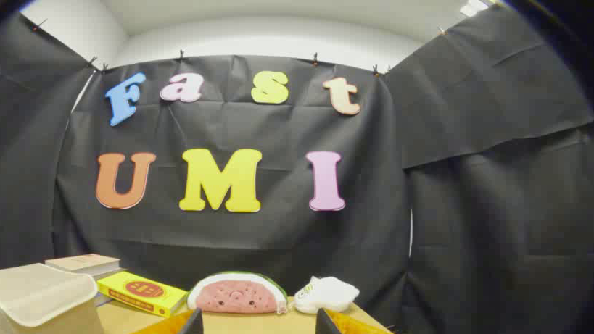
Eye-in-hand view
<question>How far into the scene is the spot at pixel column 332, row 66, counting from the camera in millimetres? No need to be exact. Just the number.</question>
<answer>1308</answer>
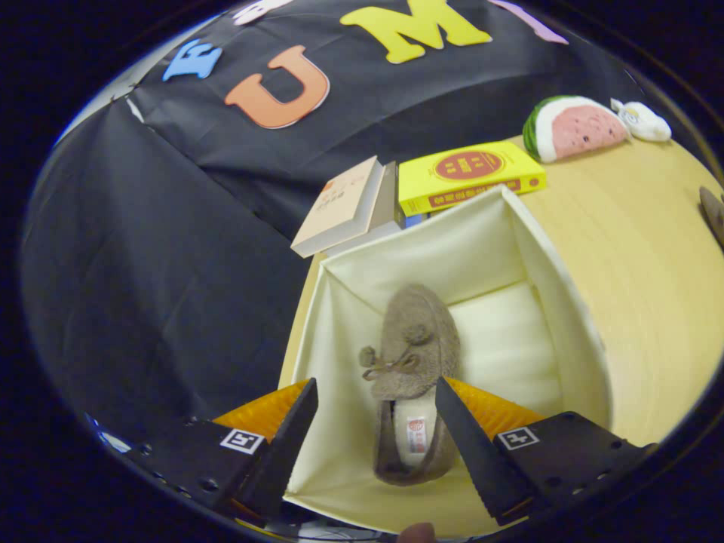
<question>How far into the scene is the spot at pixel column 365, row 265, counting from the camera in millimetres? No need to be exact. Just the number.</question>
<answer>235</answer>
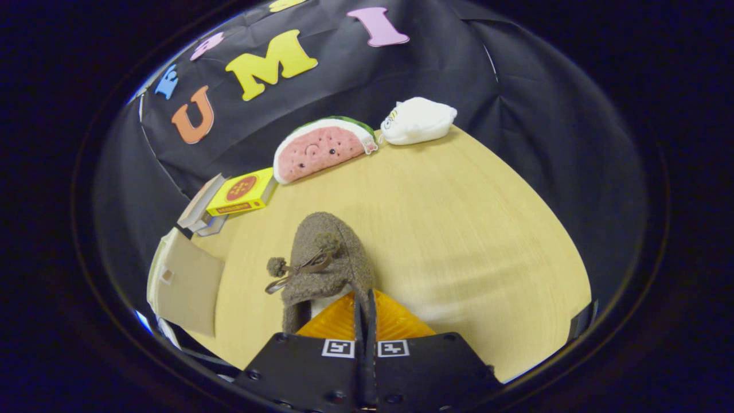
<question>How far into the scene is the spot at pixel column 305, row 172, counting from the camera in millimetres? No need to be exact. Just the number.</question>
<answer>487</answer>
